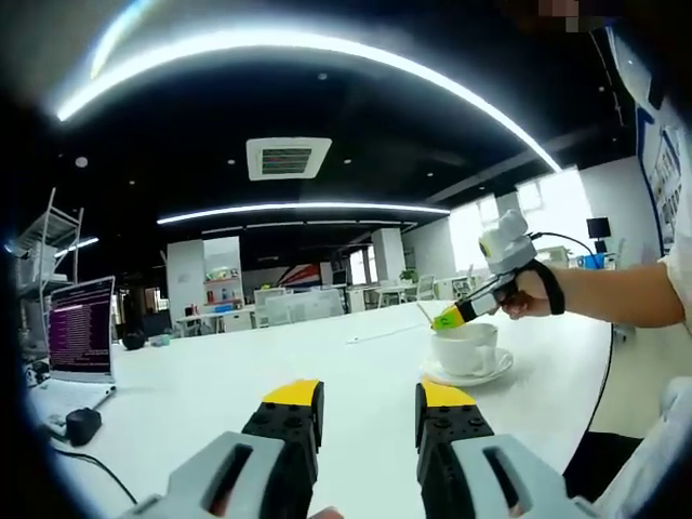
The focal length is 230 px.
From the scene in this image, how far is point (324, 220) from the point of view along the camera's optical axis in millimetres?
5335

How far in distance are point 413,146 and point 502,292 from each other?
10.012 ft

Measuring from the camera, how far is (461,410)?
77mm

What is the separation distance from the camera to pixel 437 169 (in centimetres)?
334.6

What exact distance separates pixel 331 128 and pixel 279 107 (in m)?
0.67

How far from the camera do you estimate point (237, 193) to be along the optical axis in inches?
118.04

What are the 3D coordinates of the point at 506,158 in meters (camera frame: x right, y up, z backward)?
(2.403, 2.044, -2.874)

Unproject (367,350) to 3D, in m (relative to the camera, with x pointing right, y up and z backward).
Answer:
(0.009, -0.168, -0.527)

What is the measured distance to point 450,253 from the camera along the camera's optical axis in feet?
19.08

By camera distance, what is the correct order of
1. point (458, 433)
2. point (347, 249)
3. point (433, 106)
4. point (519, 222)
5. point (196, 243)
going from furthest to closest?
point (347, 249), point (196, 243), point (433, 106), point (519, 222), point (458, 433)

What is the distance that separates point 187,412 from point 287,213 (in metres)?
4.85

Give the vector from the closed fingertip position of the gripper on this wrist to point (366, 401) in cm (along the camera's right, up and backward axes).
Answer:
(0.6, -11.7, -16.0)

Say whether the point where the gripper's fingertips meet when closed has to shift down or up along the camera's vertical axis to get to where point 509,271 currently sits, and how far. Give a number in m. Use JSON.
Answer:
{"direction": "up", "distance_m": 0.061}

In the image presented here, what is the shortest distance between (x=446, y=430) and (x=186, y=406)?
1.303 feet

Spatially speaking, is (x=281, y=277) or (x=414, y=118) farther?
(x=281, y=277)

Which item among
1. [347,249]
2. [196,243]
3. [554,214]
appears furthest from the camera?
[347,249]

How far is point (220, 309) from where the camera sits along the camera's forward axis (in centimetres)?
324.4

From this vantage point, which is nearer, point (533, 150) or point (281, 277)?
point (533, 150)

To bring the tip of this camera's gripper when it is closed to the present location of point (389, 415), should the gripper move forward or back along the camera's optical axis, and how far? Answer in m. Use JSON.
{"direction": "forward", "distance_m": 0.116}

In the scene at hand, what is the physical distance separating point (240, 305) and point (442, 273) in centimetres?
503.6

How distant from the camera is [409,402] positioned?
0.26 metres

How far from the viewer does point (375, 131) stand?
226.8cm

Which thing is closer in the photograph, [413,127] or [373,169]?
[413,127]

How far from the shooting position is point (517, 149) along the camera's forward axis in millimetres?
2571

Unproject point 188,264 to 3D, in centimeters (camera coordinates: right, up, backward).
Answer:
(-412.2, 37.5, -422.8)

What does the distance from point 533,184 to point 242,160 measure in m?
5.21

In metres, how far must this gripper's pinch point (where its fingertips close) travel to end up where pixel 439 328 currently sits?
0.20
